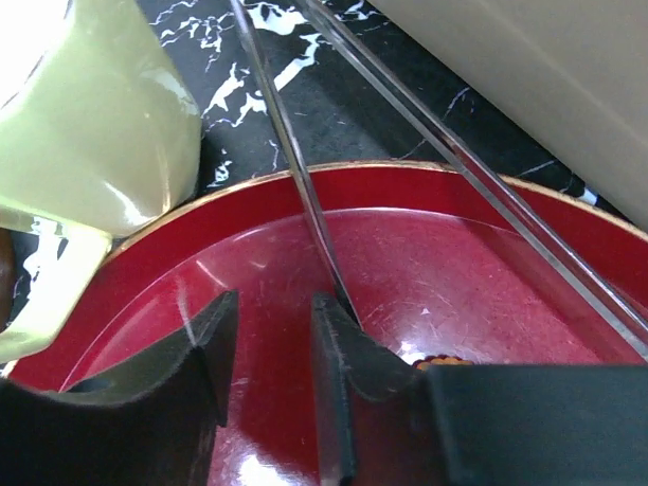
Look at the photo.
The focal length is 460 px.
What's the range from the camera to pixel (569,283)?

Roughly 0.169m.

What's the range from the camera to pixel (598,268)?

Roughly 0.166m.

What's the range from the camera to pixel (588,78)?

Roughly 0.130m.

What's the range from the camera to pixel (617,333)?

Roughly 0.166m.

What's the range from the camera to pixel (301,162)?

Roughly 0.180m.

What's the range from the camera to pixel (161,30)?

Roughly 0.207m.

